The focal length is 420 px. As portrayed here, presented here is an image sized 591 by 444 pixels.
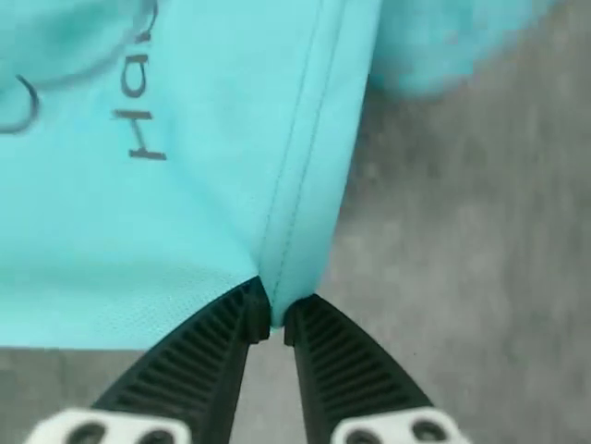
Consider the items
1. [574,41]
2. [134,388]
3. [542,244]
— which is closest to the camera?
[134,388]

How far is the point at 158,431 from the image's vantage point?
0.072 m

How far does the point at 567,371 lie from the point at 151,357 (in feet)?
0.664

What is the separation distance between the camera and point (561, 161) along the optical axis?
171 millimetres

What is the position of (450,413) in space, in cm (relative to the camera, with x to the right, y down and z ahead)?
(7.5, 9.8, 21.4)

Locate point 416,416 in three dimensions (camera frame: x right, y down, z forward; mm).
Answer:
(20, 35, 76)

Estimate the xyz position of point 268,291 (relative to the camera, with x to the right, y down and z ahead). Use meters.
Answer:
(-0.011, 0.021, 0.127)

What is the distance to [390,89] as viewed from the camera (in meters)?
0.163

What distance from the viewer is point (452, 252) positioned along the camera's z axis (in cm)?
18.4

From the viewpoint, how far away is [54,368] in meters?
0.206

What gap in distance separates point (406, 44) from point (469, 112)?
0.119ft

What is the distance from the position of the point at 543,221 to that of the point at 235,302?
0.457 ft

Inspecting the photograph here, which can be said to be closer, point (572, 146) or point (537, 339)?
point (572, 146)

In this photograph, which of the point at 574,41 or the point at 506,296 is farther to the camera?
the point at 506,296

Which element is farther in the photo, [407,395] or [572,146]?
[572,146]

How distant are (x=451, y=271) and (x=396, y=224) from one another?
3.4 cm

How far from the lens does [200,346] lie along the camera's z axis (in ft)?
0.323

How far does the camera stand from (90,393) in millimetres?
211

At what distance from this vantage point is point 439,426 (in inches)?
2.94

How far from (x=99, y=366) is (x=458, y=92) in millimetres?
206

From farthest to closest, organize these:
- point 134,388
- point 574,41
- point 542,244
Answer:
1. point 542,244
2. point 574,41
3. point 134,388

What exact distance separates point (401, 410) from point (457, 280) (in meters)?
0.119

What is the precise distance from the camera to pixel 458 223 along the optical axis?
18.0cm
